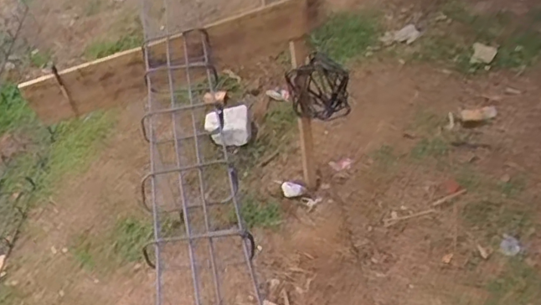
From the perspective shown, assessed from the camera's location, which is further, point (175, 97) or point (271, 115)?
point (271, 115)

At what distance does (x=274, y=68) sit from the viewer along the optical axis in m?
2.895

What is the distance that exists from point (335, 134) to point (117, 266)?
1033 mm

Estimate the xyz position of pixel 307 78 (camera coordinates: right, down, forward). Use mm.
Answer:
(126, -250, 1886)

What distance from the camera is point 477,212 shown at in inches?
78.16

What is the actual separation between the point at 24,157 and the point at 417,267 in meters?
1.824

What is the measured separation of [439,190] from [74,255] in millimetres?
1387

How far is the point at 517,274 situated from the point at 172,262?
1.109 metres

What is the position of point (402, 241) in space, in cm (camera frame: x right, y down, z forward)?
(46.2, 31.2, 195.5)

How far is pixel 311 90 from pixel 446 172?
0.644m

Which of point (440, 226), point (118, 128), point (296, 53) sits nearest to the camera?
point (296, 53)

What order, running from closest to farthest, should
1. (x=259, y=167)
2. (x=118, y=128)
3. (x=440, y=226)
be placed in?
(x=440, y=226)
(x=259, y=167)
(x=118, y=128)

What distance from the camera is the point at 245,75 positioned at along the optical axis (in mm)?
2942

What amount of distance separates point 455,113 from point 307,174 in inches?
27.44

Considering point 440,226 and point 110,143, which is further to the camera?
point 110,143

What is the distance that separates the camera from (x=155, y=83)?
1.494 m

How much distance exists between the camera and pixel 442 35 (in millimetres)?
2679

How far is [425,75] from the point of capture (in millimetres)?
2589

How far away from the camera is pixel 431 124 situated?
2394 millimetres

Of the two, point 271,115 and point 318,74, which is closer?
point 318,74

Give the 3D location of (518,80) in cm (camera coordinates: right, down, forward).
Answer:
(104.1, -30.0, 234.1)

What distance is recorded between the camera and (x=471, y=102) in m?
2.355

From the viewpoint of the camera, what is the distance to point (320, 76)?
188.6 centimetres
